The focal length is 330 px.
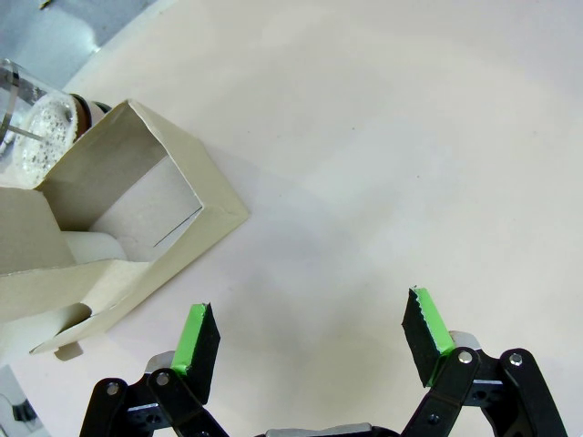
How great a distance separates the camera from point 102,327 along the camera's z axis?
0.784 feet

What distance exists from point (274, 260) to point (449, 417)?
0.190 metres

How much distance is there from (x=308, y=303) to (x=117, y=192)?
0.600 feet

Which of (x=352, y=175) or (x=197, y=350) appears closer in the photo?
(x=197, y=350)

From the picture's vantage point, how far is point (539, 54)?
0.709 ft

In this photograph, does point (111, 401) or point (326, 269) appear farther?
point (326, 269)

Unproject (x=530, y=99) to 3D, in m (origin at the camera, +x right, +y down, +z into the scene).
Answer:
(0.206, -0.107, 0.217)

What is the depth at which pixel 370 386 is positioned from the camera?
8.95 inches

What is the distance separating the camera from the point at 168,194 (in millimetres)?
260

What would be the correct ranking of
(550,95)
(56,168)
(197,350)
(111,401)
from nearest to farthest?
(111,401) → (197,350) → (56,168) → (550,95)

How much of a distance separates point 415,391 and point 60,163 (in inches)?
11.83

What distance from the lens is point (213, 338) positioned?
128 mm

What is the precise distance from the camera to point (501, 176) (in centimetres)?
22.0

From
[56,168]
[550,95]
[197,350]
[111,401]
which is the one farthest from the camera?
[550,95]

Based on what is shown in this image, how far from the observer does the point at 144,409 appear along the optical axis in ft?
0.278

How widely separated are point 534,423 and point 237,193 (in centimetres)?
23.3

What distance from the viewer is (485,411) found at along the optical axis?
8.1cm

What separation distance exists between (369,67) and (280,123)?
0.086 meters

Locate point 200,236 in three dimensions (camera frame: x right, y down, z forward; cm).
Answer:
(-5.7, 0.8, 20.3)

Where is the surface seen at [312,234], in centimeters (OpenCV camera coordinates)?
(1.6, 0.8, 24.1)

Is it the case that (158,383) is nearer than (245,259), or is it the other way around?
(158,383)

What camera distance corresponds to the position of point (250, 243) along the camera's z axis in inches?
9.74

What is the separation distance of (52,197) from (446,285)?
0.967 feet
